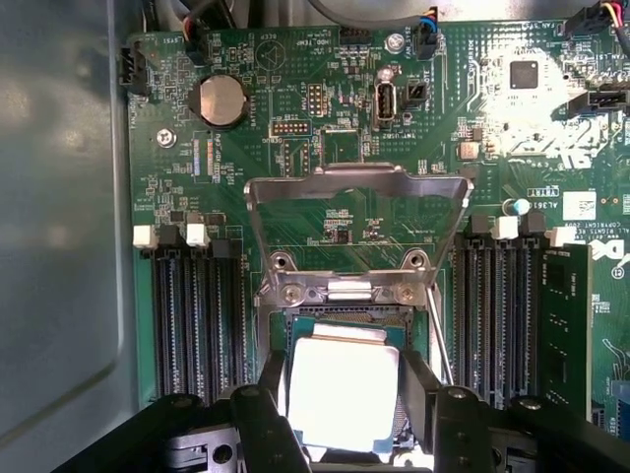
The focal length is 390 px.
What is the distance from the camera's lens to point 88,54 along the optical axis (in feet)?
0.456

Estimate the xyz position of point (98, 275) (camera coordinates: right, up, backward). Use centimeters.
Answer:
(-8.1, -1.3, -14.4)

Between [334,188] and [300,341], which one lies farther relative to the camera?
[300,341]

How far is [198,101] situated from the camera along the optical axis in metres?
0.156

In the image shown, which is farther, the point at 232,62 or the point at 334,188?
the point at 232,62

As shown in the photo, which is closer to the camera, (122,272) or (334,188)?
(334,188)

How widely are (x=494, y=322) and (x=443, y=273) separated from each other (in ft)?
0.092

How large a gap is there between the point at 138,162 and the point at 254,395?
0.371ft

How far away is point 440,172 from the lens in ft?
0.517

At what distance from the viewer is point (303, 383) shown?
0.142 metres

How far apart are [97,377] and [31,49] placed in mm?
111

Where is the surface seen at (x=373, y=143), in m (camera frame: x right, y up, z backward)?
(0.024, 0.040, -0.158)

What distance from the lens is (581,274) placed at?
0.423ft

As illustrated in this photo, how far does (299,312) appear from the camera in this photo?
15.9 cm

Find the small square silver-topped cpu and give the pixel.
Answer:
(341, 404)

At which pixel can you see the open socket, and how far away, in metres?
(346, 313), 0.156 metres

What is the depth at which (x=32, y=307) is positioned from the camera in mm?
111

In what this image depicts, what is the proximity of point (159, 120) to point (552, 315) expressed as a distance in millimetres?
174

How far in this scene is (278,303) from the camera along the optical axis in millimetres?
157
